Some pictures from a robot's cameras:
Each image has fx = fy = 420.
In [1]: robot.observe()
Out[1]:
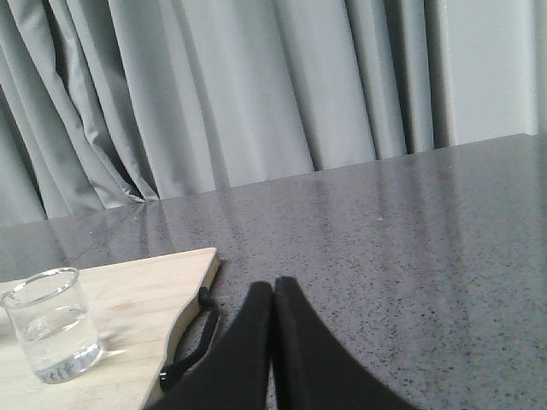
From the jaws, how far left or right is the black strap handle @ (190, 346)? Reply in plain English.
Probably 63 mm to the left.

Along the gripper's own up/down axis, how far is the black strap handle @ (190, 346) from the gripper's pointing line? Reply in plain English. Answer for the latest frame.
You need 144 mm down.

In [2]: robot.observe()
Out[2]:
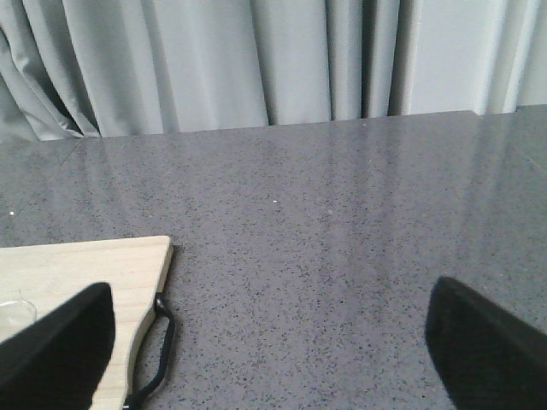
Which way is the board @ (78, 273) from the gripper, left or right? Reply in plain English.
Left for the board @ (78, 273).

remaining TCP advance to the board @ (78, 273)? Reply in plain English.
260 mm or so.

